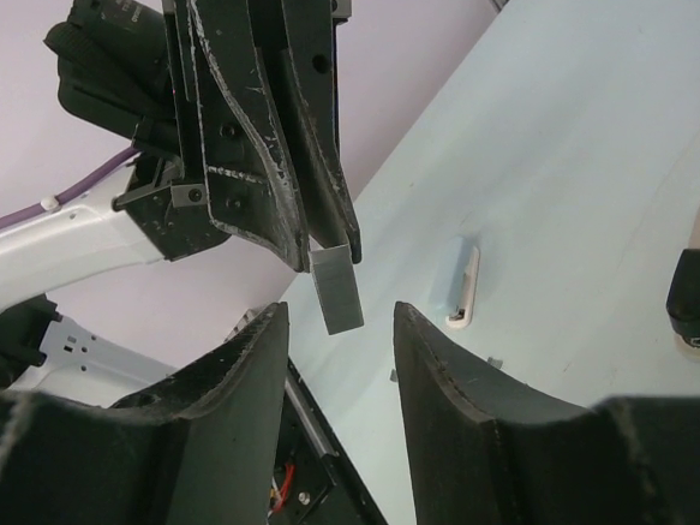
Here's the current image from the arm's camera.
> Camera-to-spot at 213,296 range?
About 0.826 meters
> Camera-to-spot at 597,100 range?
About 0.577 meters
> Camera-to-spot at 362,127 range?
About 0.798 meters
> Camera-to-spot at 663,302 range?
About 0.406 meters
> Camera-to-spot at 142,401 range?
About 0.071 meters
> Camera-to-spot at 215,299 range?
About 0.831 meters
